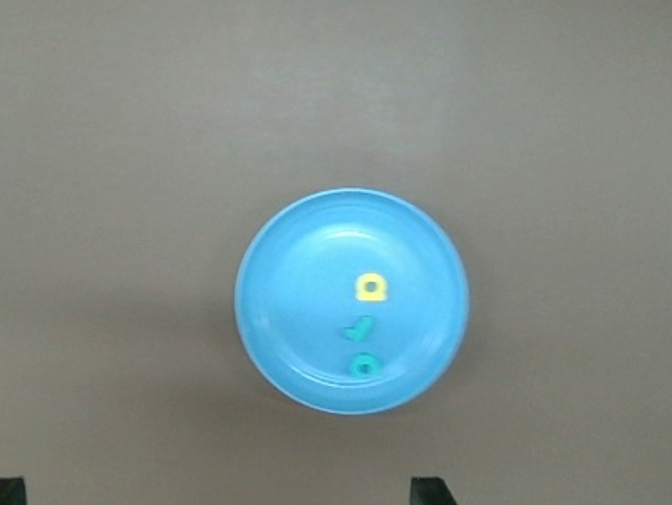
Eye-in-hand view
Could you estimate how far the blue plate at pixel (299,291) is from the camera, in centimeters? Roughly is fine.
About 58 cm from the camera.
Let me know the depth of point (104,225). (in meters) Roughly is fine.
Its depth is about 0.58 m.
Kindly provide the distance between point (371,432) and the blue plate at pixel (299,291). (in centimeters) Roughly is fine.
Estimated: 15 cm.
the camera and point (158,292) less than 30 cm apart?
no
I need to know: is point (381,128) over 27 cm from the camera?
yes
